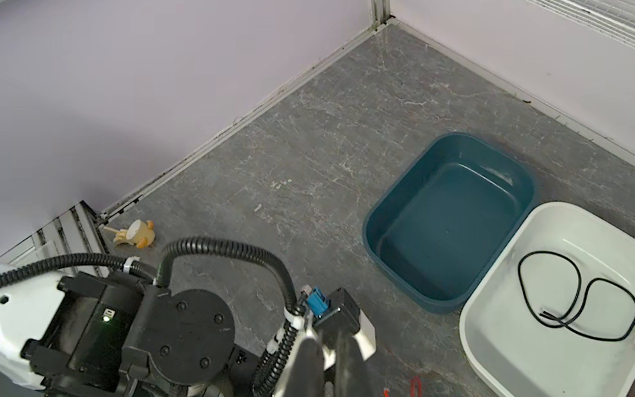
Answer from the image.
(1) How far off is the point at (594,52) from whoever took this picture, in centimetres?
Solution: 62.6 cm
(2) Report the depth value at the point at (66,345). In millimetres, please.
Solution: 352 mm
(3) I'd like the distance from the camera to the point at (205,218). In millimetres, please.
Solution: 746 mm
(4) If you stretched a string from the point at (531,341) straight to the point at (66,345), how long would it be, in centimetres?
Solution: 50.6 cm
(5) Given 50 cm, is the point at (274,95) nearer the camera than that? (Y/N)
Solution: N
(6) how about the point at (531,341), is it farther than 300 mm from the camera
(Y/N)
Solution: Y
